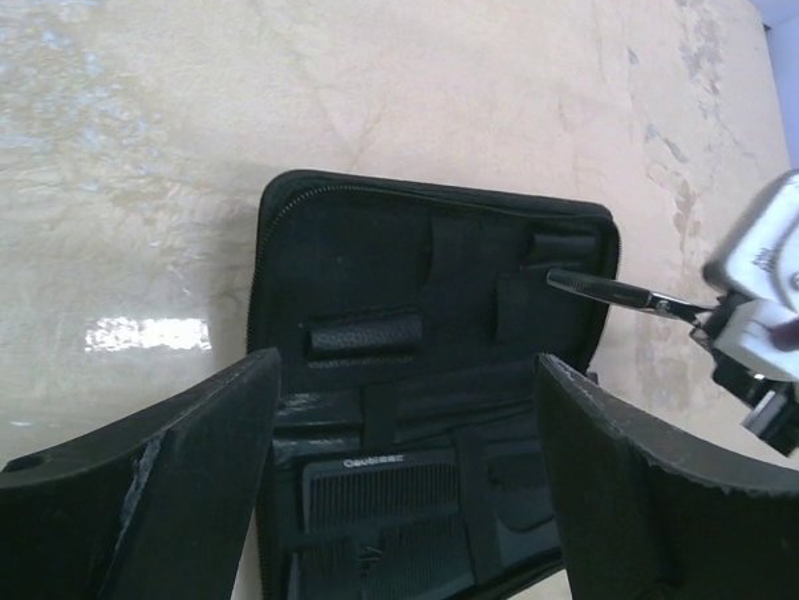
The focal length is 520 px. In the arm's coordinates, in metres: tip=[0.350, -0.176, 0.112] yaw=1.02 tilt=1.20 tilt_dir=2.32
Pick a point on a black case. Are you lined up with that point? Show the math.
Black case: at (405, 307)
Going straight down, the gripper lands at: (298, 389)
Gap right in the picture ≈ 0.042 m
Gap up in the picture ≈ 0.038 m
Picture right, in the arm's axes = (cos(yaw), sin(yaw)) = (cos(1.02), sin(1.02)) = (0.523, 0.852)
Picture up, in the arm's axes = (-sin(yaw), cos(yaw)) = (-0.852, 0.523)
Move = gap right × picture right + gap up × picture up = 0.042 × (0.523, 0.852) + 0.038 × (-0.852, 0.523) = (-0.010, 0.056) m
New position = tip + move = (0.350, -0.176) + (-0.010, 0.056) = (0.340, -0.120) m
Length of the move = √((-0.010)² + 0.056²) = 0.057 m
Lined up (within 0.02 m)? 0.057 ≥ 0.02, so no
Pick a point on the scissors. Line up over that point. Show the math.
Scissors: at (600, 288)
Going straight down, the gripper lands at: (298, 389)
Gap right in the picture ≈ 0.157 m
Gap up in the picture ≈ 0.059 m
Picture right, in the arm's axes = (cos(yaw), sin(yaw)) = (cos(1.02), sin(1.02)) = (0.523, 0.852)
Picture up, in the arm's axes = (-sin(yaw), cos(yaw)) = (-0.852, 0.523)
Move = gap right × picture right + gap up × picture up = 0.157 × (0.523, 0.852) + 0.059 × (-0.852, 0.523) = (0.032, 0.165) m
New position = tip + move = (0.350, -0.176) + (0.032, 0.165) = (0.382, -0.011) m
Length of the move = √(0.032² + 0.165²) = 0.168 m
Already lined up (within 0.02 m)? 0.168 ≥ 0.02, so no
